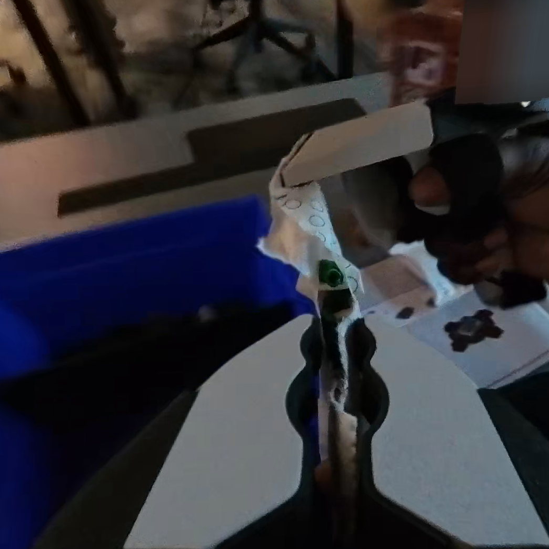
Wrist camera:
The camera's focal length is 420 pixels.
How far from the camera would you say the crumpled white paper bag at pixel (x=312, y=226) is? The distance between the lens and the crumpled white paper bag at pixel (x=312, y=226) is 16 cm.
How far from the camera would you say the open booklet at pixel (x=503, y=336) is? The distance between the lens and the open booklet at pixel (x=503, y=336) is 35 cm.
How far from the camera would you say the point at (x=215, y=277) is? The distance between the lens and the point at (x=215, y=277) is 39 cm.
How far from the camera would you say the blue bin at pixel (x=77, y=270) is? The distance between the lens and the blue bin at pixel (x=77, y=270) is 35 cm.
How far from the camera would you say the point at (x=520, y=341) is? The distance between the lens and the point at (x=520, y=341) is 34 cm.
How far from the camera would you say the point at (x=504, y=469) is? The distance between the lens and the point at (x=504, y=469) is 7 cm.
